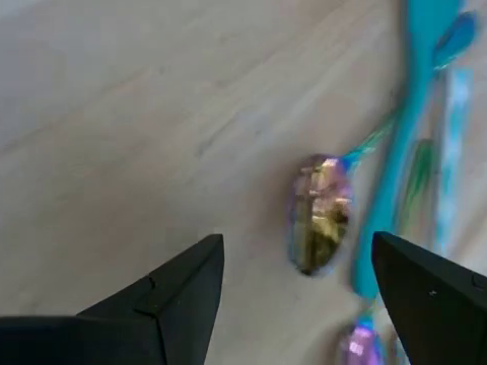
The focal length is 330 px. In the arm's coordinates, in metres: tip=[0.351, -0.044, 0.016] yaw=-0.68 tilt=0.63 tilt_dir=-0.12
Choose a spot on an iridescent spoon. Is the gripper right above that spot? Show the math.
Iridescent spoon: pixel (317, 212)
Going straight down, the gripper lands at: (284, 239)
Gap right in the picture ≈ 0.009 m
Gap up in the picture ≈ 0.010 m
Picture right, in the arm's axes = (cos(yaw), sin(yaw)) = (cos(-0.68), sin(-0.68)) = (0.778, -0.629)
Picture up, in the arm's axes = (-sin(yaw), cos(yaw)) = (0.629, 0.778)
Move = gap right · picture right + gap up · picture up = 0.009 · (0.778, -0.629) + 0.010 · (0.629, 0.778) = (0.013, 0.002) m
Goal = tip + move = (0.351, -0.044) + (0.013, 0.002) = (0.364, -0.042) m
Length of the move = √(0.013² + 0.002²) = 0.013 m
Lined up (within 0.02 m)? 0.013 < 0.02, so yes
